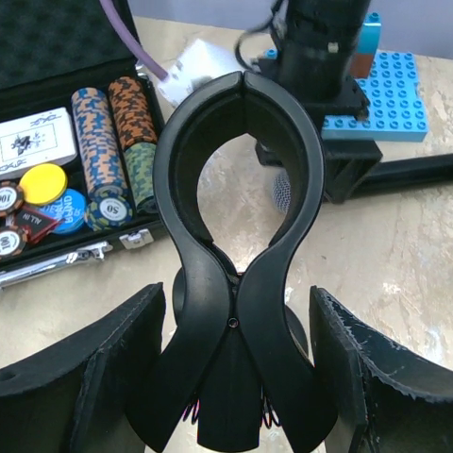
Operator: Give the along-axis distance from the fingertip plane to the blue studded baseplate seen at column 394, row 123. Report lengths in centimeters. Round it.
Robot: 33 centimeters
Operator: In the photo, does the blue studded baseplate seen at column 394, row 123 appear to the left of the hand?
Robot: no
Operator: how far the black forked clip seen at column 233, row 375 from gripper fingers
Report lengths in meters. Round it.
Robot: 0.05 meters
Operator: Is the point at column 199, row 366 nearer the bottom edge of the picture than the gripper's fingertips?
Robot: yes
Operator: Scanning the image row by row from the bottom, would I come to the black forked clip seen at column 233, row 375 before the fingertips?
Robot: yes
